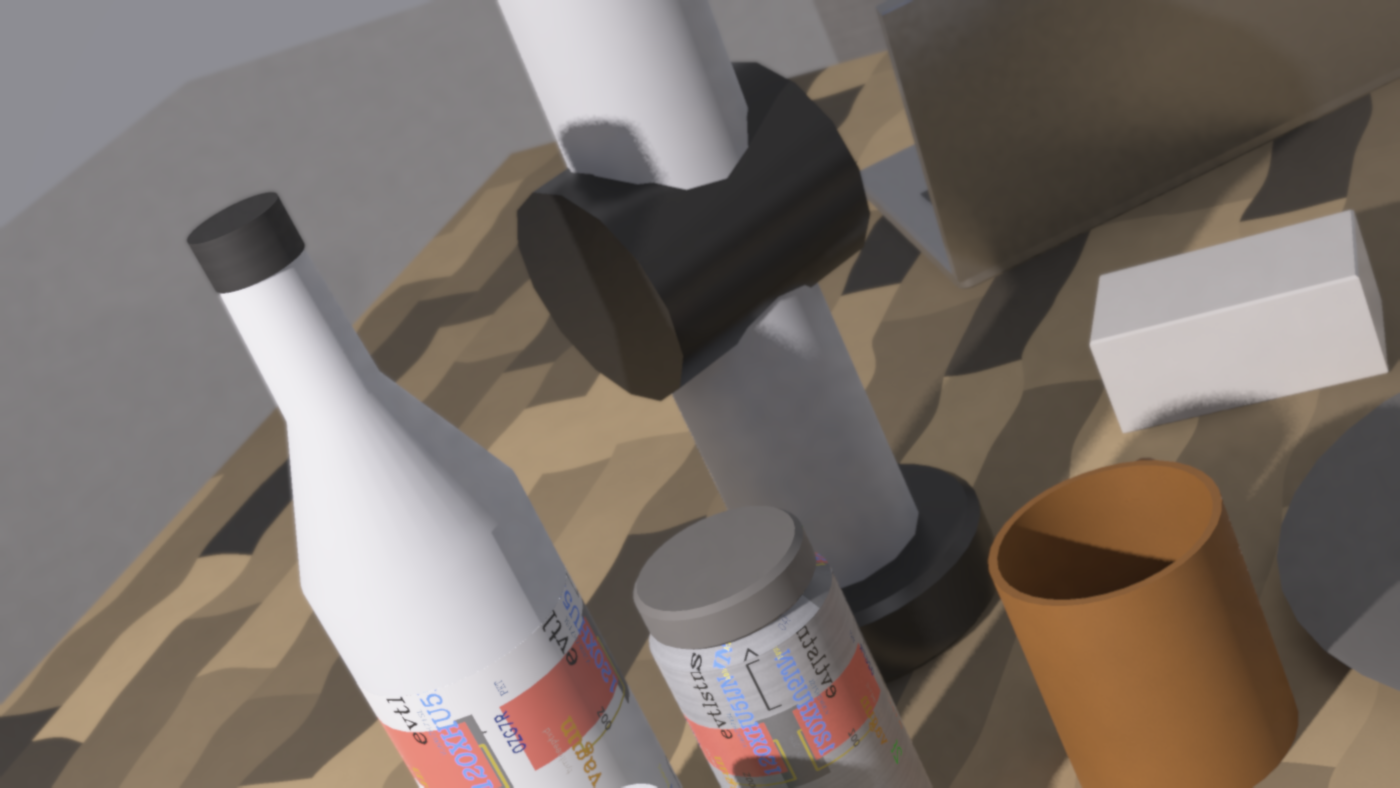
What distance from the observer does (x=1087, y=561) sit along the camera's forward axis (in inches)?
27.94

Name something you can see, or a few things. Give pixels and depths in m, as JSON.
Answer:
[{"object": "block", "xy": [1239, 323], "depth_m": 0.846}, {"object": "laptop", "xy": [1098, 108], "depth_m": 1.020}]

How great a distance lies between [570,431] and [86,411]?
3130 mm

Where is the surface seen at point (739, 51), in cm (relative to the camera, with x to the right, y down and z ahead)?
(8.4, -72.8, 433.2)

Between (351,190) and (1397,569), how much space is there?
410.0cm

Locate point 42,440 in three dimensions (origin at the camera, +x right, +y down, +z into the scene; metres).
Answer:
(-1.290, 0.091, 3.999)

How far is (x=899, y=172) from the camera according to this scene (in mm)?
1228

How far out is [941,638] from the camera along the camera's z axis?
79.5 centimetres

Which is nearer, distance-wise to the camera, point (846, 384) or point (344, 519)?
point (344, 519)

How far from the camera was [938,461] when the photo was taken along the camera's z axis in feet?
3.062

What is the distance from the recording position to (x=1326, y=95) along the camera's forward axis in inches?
42.21

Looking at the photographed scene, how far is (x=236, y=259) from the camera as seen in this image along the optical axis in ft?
1.929

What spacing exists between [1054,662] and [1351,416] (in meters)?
0.241

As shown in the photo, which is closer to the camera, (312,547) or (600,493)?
(312,547)

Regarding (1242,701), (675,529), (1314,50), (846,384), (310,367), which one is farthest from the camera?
(1314,50)

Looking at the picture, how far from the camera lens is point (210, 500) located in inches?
49.72

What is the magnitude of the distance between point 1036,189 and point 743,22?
11.625 feet

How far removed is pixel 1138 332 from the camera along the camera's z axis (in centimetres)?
85.9
